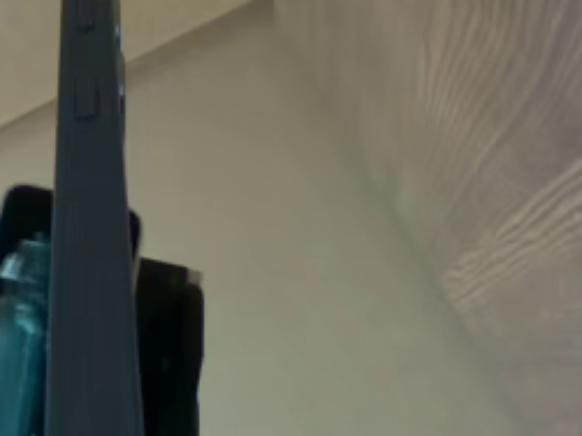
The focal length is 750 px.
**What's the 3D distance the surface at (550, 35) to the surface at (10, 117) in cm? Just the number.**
67.9

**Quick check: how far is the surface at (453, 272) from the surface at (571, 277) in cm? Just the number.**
28.6

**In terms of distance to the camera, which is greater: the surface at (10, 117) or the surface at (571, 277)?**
surface at (10, 117)

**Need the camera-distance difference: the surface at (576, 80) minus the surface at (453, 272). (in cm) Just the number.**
-41.8

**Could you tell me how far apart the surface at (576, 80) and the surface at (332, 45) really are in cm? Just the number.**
41.0

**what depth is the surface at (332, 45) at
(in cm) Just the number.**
76.7

